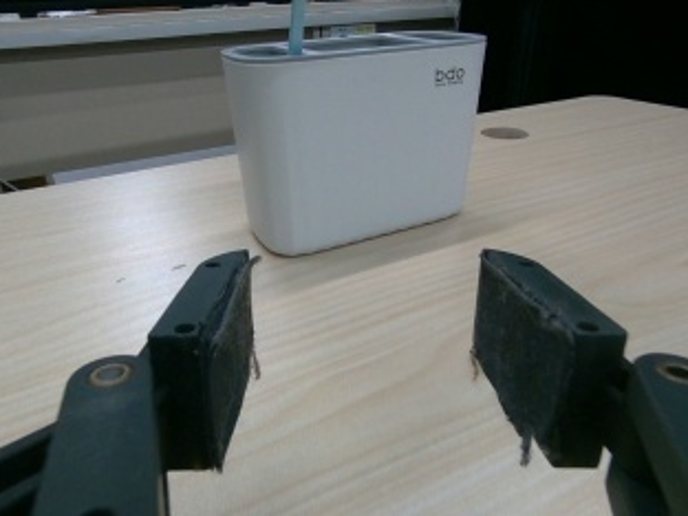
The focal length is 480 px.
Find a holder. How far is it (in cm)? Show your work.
Position in the image: (358, 142)
Edges: (238, 153), (471, 131)
Apparent size = sqrt((471 - 238)^2 + (153 - 131)^2) = 234 px
Physical size: about 14.2 cm
Depth = focal length * physical size / apparent size = 480 * 14.2 / 234 = 29.1 cm
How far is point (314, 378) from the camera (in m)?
0.200
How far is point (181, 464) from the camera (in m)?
0.075
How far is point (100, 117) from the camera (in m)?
1.439
